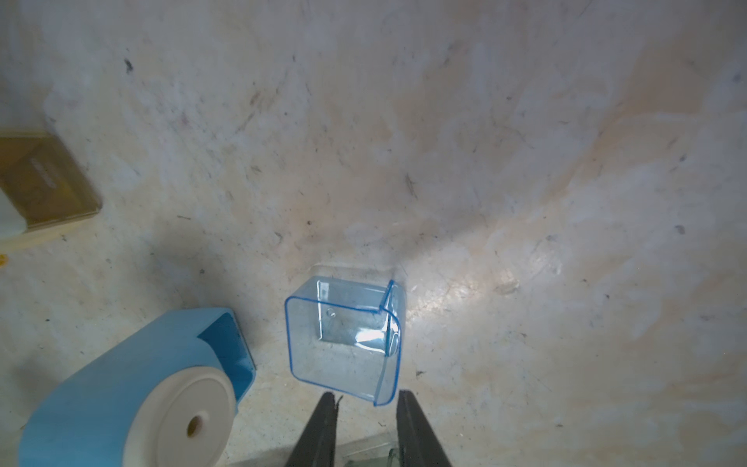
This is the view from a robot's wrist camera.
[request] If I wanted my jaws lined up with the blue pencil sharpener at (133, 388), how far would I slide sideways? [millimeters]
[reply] 103 mm left.
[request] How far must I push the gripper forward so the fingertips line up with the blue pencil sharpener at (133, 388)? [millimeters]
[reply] 11 mm.
